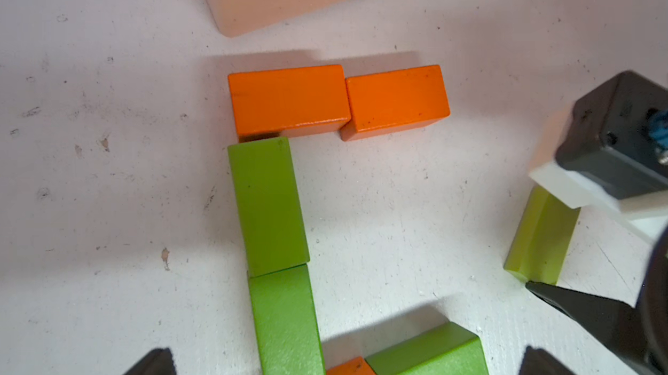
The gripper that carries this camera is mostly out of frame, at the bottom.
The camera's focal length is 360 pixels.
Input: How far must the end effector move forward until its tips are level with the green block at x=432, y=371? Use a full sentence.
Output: The green block at x=432, y=371 lies ahead of the gripper tips, along the gripper axis, by 0.058 m.
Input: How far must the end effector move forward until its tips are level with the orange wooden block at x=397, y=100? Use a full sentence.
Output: The orange wooden block at x=397, y=100 lies ahead of the gripper tips, along the gripper axis, by 0.125 m.
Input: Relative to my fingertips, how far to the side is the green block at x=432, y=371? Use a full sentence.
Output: The horizontal offset in the image from the tool tip to the green block at x=432, y=371 is 0.046 m to the right.
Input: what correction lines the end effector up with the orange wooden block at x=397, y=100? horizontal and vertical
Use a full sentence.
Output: Pointing the fingers straight at the orange wooden block at x=397, y=100 calls for a shift of 0.029 m to the right and 0.031 m up.
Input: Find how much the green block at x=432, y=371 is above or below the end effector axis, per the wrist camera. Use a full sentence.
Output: According to the wrist camera, the green block at x=432, y=371 sits relative to the claw's center line at 0.083 m down.
